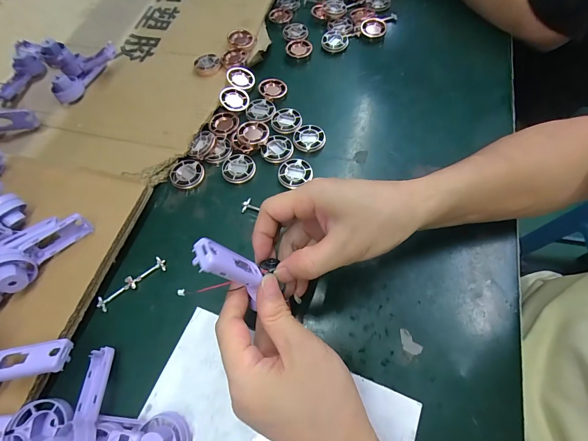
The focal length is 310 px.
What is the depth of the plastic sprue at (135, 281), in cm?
30.8
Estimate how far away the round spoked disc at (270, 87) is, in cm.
41.8
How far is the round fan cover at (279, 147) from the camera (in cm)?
37.3
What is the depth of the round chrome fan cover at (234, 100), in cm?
40.9
